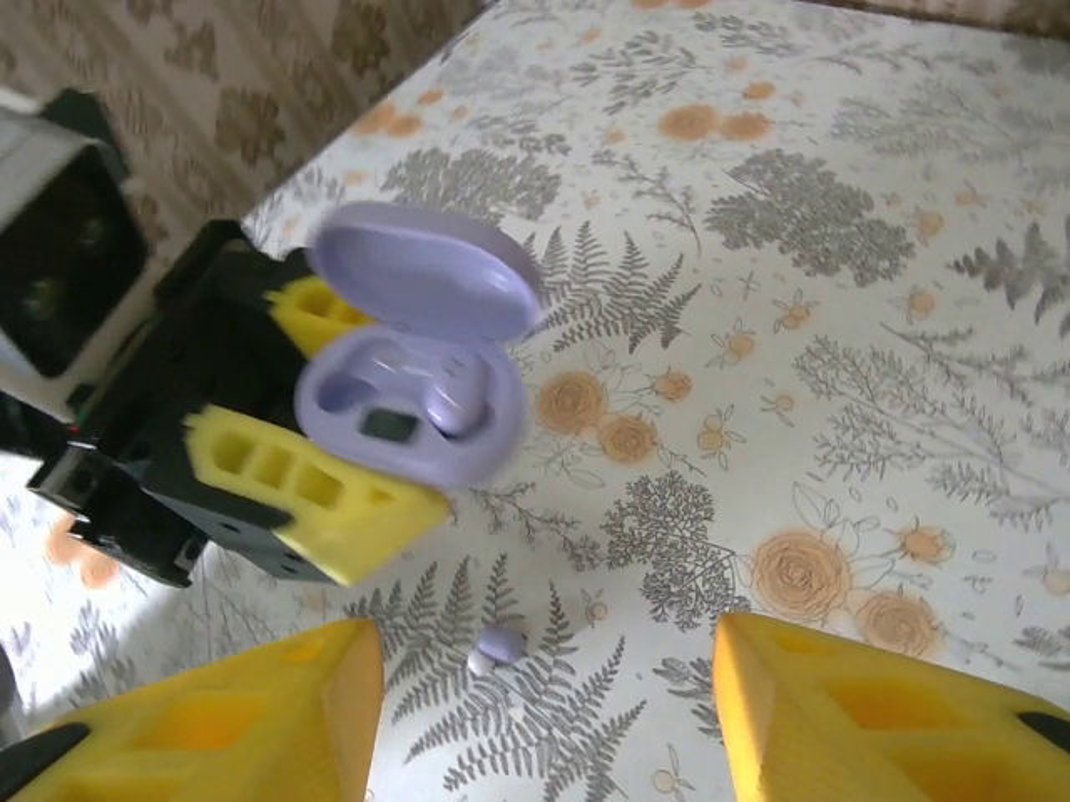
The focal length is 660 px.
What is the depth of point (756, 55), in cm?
48.5
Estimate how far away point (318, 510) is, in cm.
15.4
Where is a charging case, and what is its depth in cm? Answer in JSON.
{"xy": [452, 288], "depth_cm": 16.6}
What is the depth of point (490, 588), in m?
0.324
